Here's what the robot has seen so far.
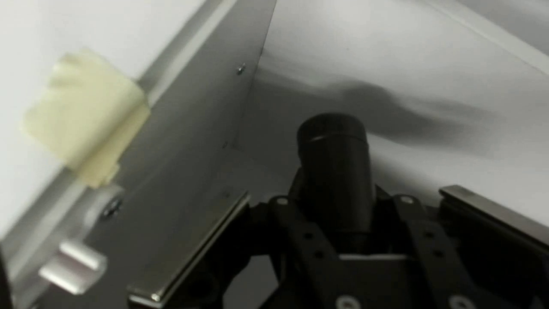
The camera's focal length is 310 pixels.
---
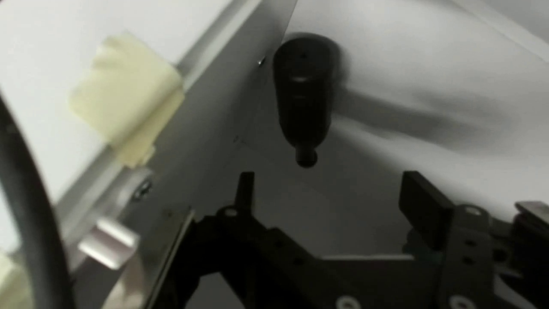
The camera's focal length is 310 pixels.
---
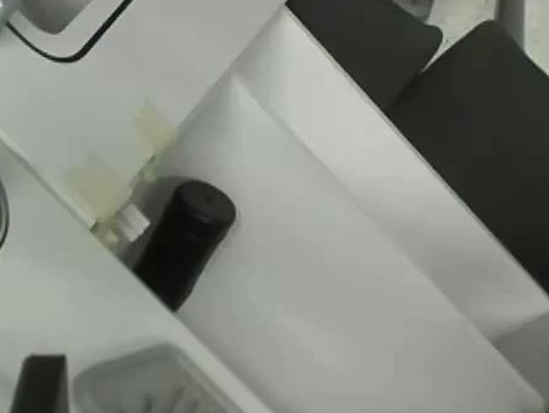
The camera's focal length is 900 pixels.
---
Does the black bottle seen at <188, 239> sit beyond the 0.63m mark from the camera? no
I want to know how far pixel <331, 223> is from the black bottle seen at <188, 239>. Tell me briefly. Straight line: 0.071m.
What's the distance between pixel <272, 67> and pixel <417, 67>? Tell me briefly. Approximately 0.121m.
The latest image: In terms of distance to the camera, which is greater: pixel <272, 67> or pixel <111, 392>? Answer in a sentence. Pixel <272, 67>, it's more distant.
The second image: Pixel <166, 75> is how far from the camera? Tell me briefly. Somewhere near 0.086m.
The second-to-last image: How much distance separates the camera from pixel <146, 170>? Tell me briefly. Around 0.094m.
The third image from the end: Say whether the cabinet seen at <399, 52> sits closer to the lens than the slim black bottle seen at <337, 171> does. no
